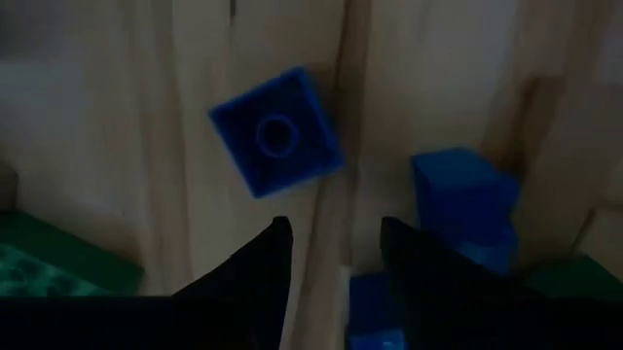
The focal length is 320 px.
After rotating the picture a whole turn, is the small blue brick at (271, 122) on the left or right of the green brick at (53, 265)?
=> right
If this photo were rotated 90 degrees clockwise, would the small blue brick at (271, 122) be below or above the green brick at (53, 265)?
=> below
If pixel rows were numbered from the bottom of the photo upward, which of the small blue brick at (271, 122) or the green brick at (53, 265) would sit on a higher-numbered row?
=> the small blue brick
